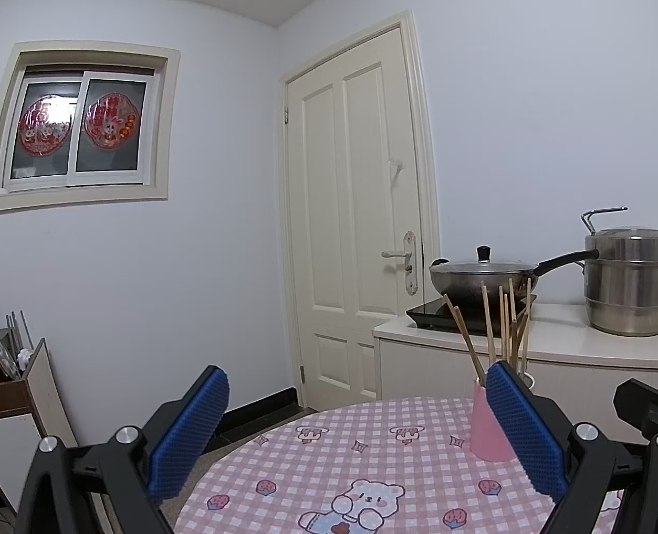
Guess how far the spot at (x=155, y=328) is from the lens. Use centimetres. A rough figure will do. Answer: approximately 141 centimetres
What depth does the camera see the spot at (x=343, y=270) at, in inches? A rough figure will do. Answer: approximately 62 inches
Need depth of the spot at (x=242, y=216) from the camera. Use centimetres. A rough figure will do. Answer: approximately 175 centimetres
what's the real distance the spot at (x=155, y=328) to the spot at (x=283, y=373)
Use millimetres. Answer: approximately 839 millimetres
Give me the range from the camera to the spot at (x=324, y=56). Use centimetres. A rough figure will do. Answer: approximately 153 centimetres
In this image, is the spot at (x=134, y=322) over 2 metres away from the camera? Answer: no
